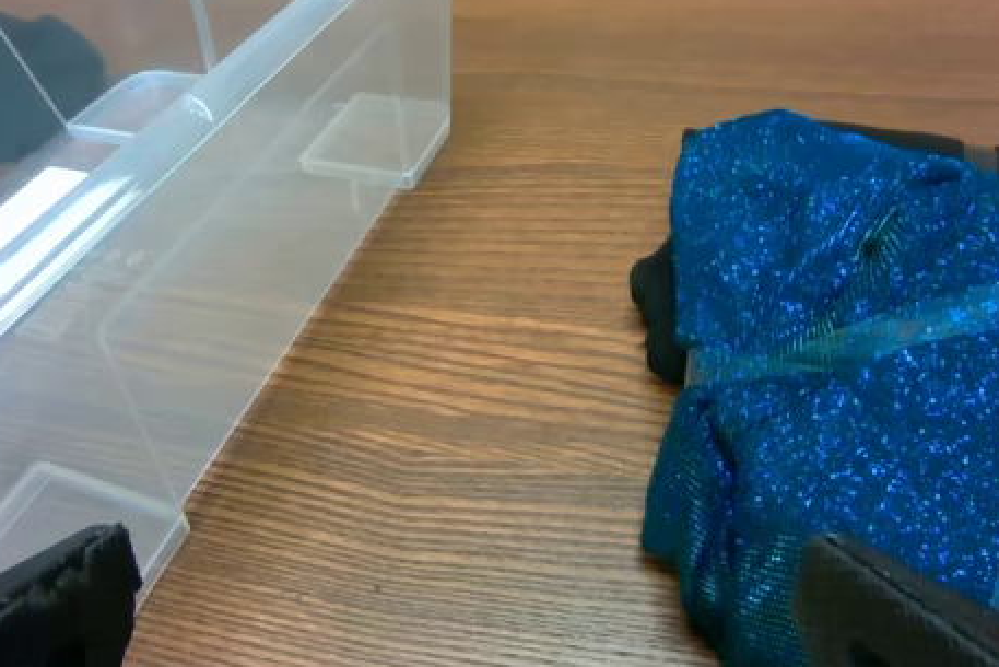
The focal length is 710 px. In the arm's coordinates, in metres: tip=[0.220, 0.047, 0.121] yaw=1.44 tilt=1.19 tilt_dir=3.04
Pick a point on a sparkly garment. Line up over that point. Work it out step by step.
Sparkly garment: at (962, 445)
Spot straight below the gripper: below the picture
Gap right in the picture ≈ 0.117 m
Gap up in the picture ≈ 0.055 m
Picture right, in the arm's axes = (cos(yaw), sin(yaw)) = (cos(1.44), sin(1.44)) = (0.130, 0.991)
Picture up, in the arm's axes = (-sin(yaw), cos(yaw)) = (-0.991, 0.130)
Move = gap right × picture right + gap up × picture up = 0.117 × (0.130, 0.991) + 0.055 × (-0.991, 0.130) = (-0.039, 0.123) m
Target = tip + move = (0.220, 0.047) + (-0.039, 0.123) = (0.181, 0.170) m
Distance to move = √((-0.039)² + 0.123²) = 0.129 m
Lined up already (within 0.02 m)? 0.129 ≥ 0.02, so no
